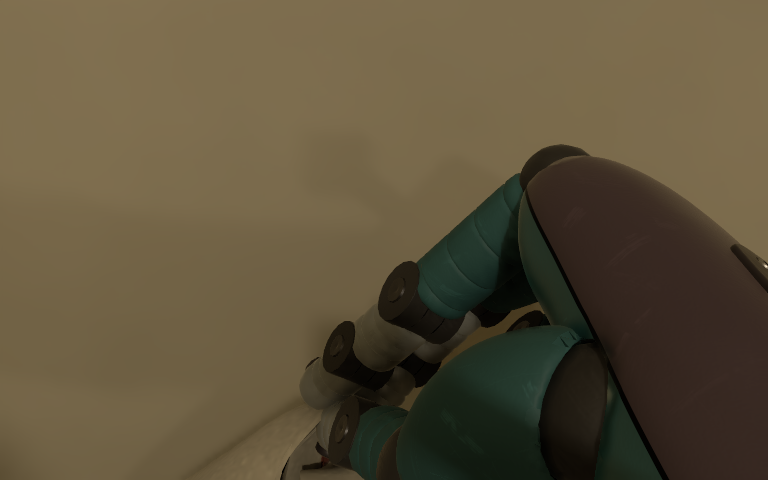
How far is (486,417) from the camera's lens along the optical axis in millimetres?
101

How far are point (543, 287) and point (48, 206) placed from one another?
0.236 metres

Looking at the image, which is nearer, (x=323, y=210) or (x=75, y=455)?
(x=323, y=210)

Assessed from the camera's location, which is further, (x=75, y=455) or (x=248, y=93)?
(x=75, y=455)

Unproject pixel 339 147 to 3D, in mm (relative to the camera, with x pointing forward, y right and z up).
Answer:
(284, -18, 38)

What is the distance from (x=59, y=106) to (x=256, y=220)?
0.287 ft

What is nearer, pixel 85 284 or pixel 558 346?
pixel 558 346

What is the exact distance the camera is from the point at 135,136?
275mm

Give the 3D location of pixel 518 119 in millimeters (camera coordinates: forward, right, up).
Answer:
(286, 56, 50)

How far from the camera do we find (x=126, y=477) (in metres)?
0.343

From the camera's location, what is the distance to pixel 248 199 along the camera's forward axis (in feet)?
0.950

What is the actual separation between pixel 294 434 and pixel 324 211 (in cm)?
13.0

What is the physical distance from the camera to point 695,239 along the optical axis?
0.342ft

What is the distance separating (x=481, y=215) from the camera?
0.149m

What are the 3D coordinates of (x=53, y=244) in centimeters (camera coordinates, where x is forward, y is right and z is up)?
(29.0, -13.9, -0.2)

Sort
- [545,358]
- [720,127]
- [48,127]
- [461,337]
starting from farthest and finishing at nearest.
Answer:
[720,127], [48,127], [461,337], [545,358]

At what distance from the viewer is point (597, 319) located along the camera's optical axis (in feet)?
0.324

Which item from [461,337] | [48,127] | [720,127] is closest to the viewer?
[461,337]

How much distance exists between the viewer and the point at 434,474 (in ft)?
0.369

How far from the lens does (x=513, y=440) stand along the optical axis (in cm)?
9.8

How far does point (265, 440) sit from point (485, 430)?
0.327 feet

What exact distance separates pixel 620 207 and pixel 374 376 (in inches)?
3.40
